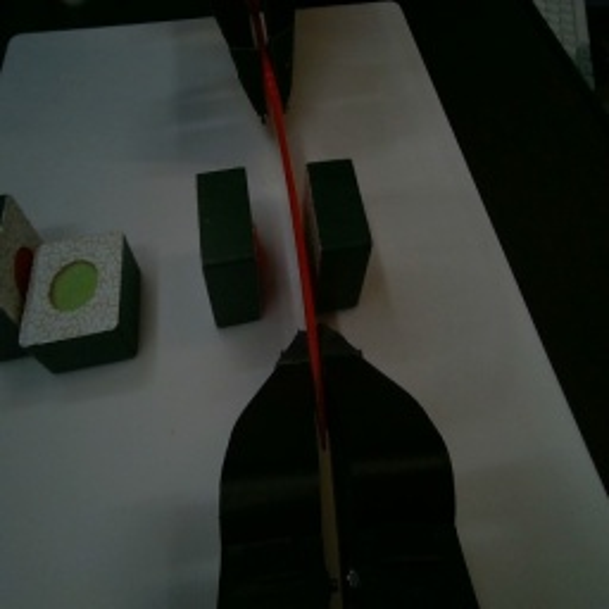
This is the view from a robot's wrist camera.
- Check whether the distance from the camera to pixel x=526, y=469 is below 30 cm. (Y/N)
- Y
